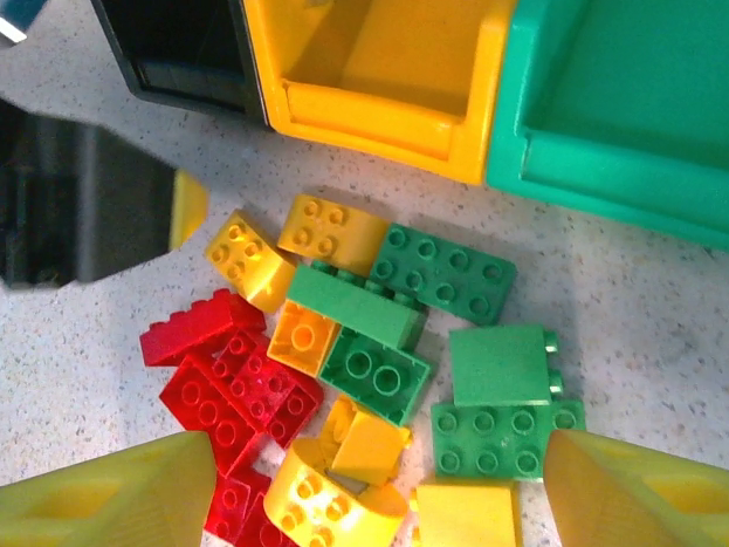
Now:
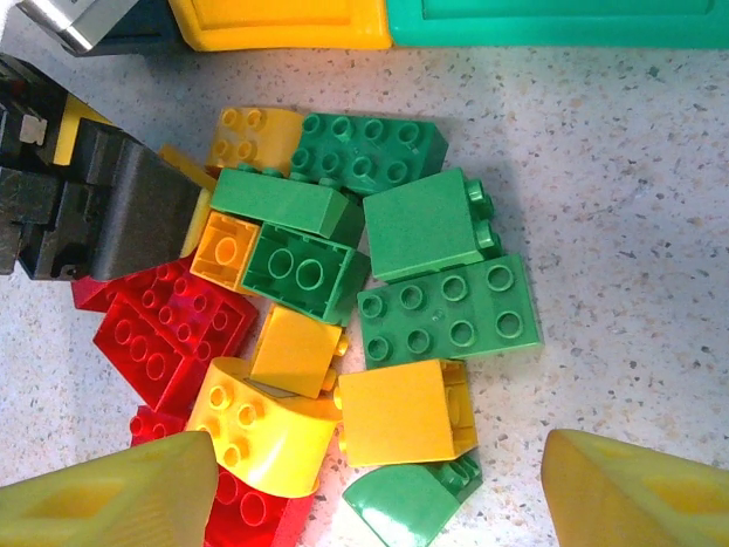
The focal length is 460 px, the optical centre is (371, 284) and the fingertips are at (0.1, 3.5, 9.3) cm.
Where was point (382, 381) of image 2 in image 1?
[455, 498]
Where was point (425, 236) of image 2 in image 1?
[504, 377]
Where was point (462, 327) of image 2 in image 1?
[528, 458]
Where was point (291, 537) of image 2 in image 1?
out of view
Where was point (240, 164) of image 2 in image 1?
[319, 259]
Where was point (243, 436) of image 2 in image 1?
[327, 528]
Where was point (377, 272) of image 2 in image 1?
[457, 400]
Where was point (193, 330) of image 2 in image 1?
[267, 409]
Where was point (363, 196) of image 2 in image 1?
[434, 309]
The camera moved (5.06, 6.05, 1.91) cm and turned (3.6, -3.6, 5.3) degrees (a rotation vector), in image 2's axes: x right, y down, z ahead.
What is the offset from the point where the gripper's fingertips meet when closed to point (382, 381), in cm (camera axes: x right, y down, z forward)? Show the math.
Match in image 1: (455, 498)
Lens distortion: small
With the camera's turn undone = (455, 498) rotated by (-3.6, 3.6, -5.3) degrees = (510, 527)
Shift in y = 527 - 381 = 146 px
Pixels from centre = 527 - 284 = 243 px
Depth = (focal length × move down - pixels from centre × move ahead) / shift = (460 × 6.05 - 243 × 1.91) / 146 = (2783 - 464.13) / 146 = 2318.87 / 146 = 15.9 cm
Right of the camera = (x - centre x) × depth / focal length = (382 - 371) × 15.9 / 460 = 0.4 cm
Down from the camera = (y - centre y) × depth / focal length = (381 - 284) × 15.9 / 460 = 3.4 cm
From the fingertips = (right, down, depth) - fingertips = (0.4, 3.4, 15.9) - (0.1, 3.5, 9.3) = (0.3, -0.1, 6.6) cm
Between the fingers? no
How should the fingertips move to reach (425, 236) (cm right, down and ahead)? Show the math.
Match in image 1: (504, 377)
Lens distortion: small
With the camera's turn undone = (504, 377) rotated by (-3.6, 3.6, -5.3) degrees = (548, 395)
Shift in y = 395 - 236 = 159 px
Pixels from centre = 395 - 284 = 111 px
Depth = (focal length × move down - pixels from centre × move ahead) / shift = (460 × 6.05 - 111 × 1.91) / 159 = (2783 - 212.01) / 159 = 2570.99 / 159 = 16.2 cm
Right of the camera = (x - centre x) × depth / focal length = (425 - 371) × 16.2 / 460 = 1.9 cm
Down from the camera = (y - centre y) × depth / focal length = (236 - 284) × 16.2 / 460 = -1.7 cm
From the fingertips = (right, down, depth) - fingertips = (1.9, -1.7, 16.2) - (0.1, 3.5, 9.3) = (1.8, -5.2, 6.9) cm
Between the fingers? no
